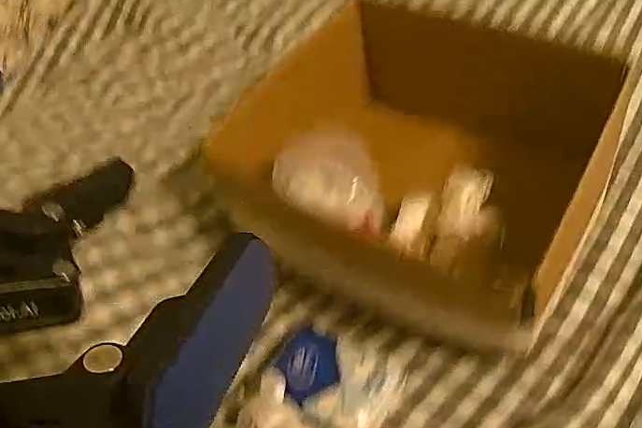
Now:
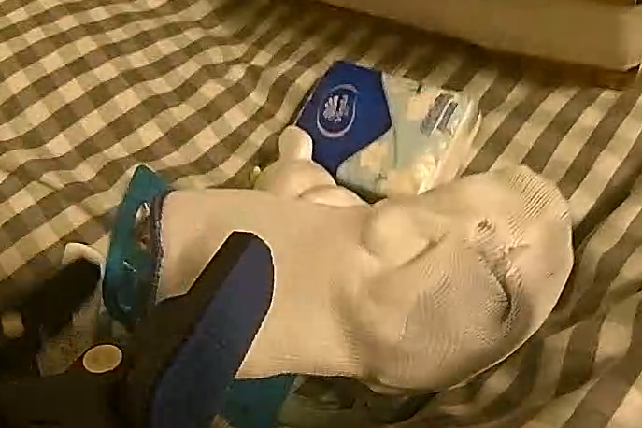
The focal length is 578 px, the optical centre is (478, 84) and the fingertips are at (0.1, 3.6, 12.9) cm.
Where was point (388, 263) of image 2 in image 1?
out of view
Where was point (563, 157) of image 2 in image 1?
[461, 414]
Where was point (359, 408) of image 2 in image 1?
out of view
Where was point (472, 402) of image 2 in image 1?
out of view
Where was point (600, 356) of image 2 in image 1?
out of view
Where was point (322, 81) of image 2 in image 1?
[292, 339]
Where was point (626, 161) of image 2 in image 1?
[506, 421]
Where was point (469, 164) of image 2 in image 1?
[394, 413]
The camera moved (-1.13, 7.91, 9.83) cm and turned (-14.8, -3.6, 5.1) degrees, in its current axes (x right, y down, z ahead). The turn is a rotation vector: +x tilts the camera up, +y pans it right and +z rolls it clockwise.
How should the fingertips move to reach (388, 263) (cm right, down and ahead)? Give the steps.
In image 1: out of view, so can't triangulate
Estimated depth ≈ 13.9 cm
Right of the camera ≈ -2.2 cm
Down from the camera ≈ 4.5 cm
From the fingertips = (right, down, depth) - fingertips = (-2.2, 4.5, 13.9) - (0.1, 3.6, 12.9) = (-2.3, 0.9, 1.0) cm
Between the fingers? maybe
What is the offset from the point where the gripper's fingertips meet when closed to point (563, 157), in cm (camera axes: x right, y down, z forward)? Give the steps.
In image 1: (461, 414)
Lens distortion: too large to triangulate
Estimated depth ≈ 23.6 cm
Right of the camera = (x - centre x) * depth / focal length = (563 - 478) * 23.6 / 578 = 3.5 cm
Down from the camera = (y - centre y) * depth / focal length = (157 - 84) * 23.6 / 578 = 3.0 cm
From the fingertips = (right, down, depth) - fingertips = (3.5, 3.0, 23.6) - (0.1, 3.6, 12.9) = (3.4, -0.6, 10.7) cm
Between the fingers? no
